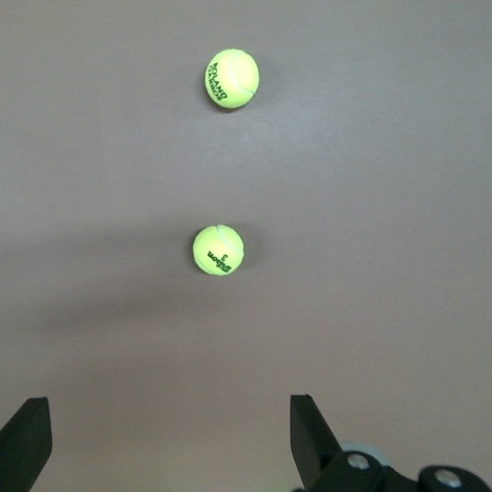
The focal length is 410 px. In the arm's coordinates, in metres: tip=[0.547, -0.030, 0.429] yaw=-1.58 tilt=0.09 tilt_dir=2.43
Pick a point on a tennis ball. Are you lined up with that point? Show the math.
Tennis ball: at (231, 76)
Going straight down, the gripper lands at: (204, 245)
Error right in the image ≈ 0.035 m
Error up in the image ≈ 0.207 m
Image right, in the arm's axes = (cos(yaw), sin(yaw)) = (cos(-1.58), sin(-1.58)) = (-0.009, -1.000)
Image up, in the arm's axes = (-sin(yaw), cos(yaw)) = (1.000, -0.009)
Move = error right × image right + error up × image up = 0.035 × (-0.009, -1.000) + 0.207 × (1.000, -0.009) = (0.207, -0.037) m
Goal = tip + move = (0.547, -0.030) + (0.207, -0.037) = (0.754, -0.067) m
Distance to move = √(0.207² + (-0.037)²) = 0.210 m
Lined up (within 0.02 m)? 0.210 ≥ 0.02, so no
